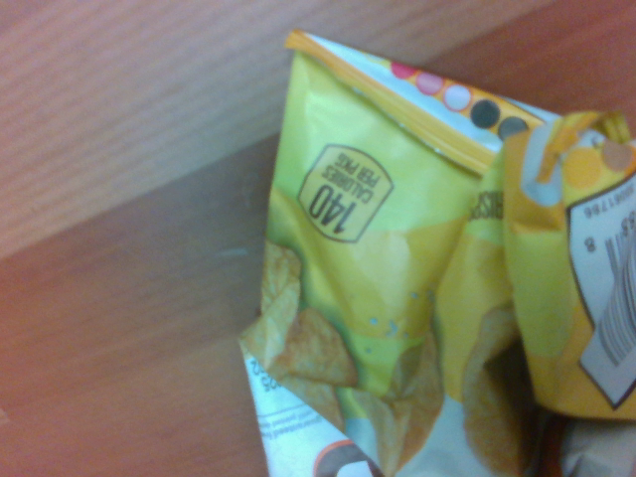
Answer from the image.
the camera and pixel (x=27, y=313) less than 3.3 inches apart? Format: JSON -> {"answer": false}
Guess how far pixel (x=180, y=296) is from the lens. (in inches) Format: JSON -> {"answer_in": 5.9}
How far from pixel (x=70, y=395) is pixel (x=79, y=99) in inches? Format: JSON -> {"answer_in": 3.1}
How far does pixel (x=180, y=296) sit from pixel (x=412, y=32) in inches? Format: JSON -> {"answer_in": 3.2}
